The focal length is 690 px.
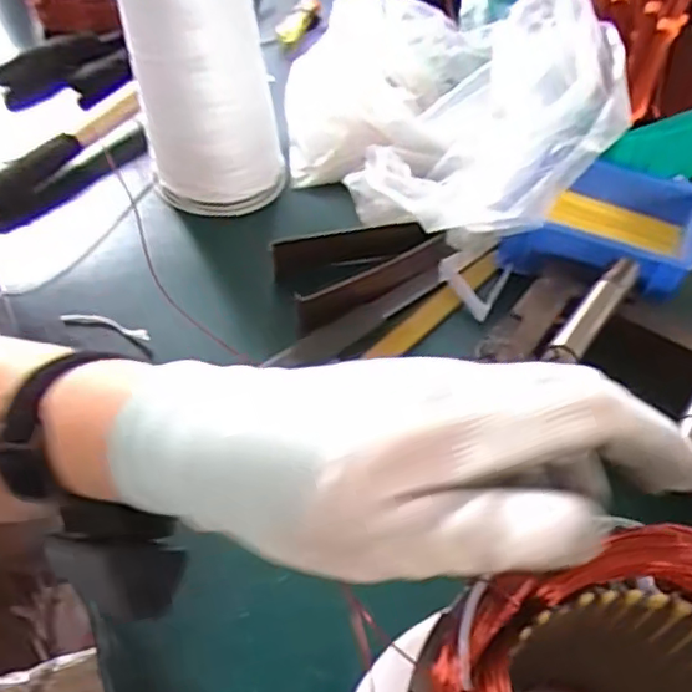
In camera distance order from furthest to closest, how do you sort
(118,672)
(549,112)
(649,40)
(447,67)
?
(447,67) → (649,40) → (549,112) → (118,672)

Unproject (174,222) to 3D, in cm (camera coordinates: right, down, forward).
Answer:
(-13.7, -9.2, 62.1)

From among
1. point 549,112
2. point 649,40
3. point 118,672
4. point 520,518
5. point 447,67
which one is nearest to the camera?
point 520,518

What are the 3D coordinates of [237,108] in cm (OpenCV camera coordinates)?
(-7.5, -16.2, 55.9)

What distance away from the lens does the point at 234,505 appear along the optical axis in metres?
0.214

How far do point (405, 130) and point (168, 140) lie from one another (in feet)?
0.604

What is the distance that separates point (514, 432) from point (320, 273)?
0.383 m

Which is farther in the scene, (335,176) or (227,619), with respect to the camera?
(335,176)

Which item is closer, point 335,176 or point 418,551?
point 418,551

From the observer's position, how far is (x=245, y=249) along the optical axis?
1.925ft

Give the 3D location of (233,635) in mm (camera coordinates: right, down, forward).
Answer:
(-63, 164, 371)

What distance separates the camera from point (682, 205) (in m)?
0.555

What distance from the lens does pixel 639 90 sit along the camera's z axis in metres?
0.585

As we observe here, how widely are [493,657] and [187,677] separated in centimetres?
22.4

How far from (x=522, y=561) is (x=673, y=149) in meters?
0.505

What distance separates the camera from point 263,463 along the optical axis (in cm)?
20.9

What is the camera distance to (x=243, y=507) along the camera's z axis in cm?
21.3

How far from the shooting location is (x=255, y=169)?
0.595 meters

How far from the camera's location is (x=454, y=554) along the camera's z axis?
0.190 metres

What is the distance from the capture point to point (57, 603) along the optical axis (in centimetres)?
109.1

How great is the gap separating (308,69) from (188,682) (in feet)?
1.738

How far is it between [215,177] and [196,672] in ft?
1.270

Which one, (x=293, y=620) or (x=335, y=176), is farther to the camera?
(x=335, y=176)
